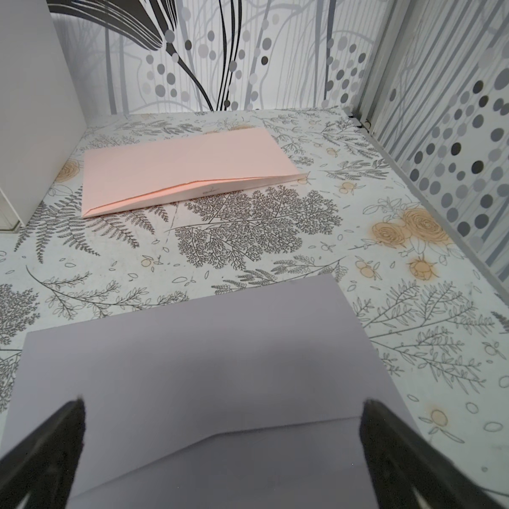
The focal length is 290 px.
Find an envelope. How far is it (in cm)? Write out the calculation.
Position in the image: (149, 174)
Edges: (83, 184), (281, 149)
Apparent size = sqrt((281 - 83)**2 + (184 - 149)**2) = 201 px
True size ~ 21.7 cm
Depth = focal length * true size / apparent size = 290 * 21.7 / 201 = 31.3 cm
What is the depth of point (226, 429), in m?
0.155
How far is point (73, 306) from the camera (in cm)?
20.1
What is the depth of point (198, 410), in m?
0.160
